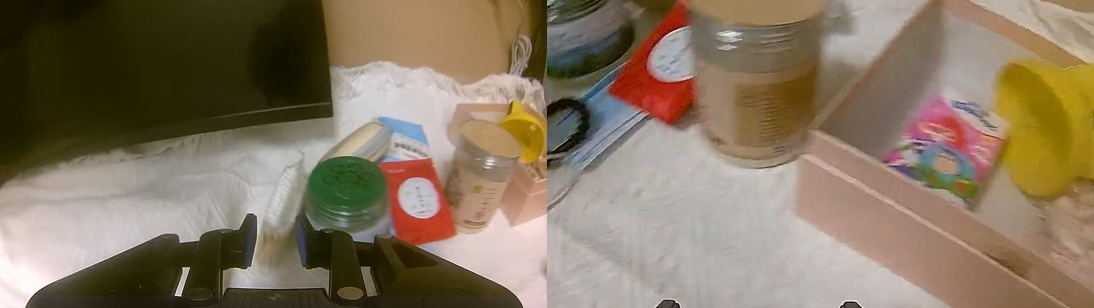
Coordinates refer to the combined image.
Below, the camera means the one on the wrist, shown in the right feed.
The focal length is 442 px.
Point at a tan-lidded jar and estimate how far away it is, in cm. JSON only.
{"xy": [757, 60], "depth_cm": 21.4}
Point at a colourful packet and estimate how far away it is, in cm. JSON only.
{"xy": [947, 149], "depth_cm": 26.7}
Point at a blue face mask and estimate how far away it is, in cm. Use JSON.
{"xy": [600, 128], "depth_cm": 30.5}
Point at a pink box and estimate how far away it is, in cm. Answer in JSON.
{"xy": [958, 255], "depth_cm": 20.6}
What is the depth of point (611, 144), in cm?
30.2
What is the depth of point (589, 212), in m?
0.27
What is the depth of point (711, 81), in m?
0.23
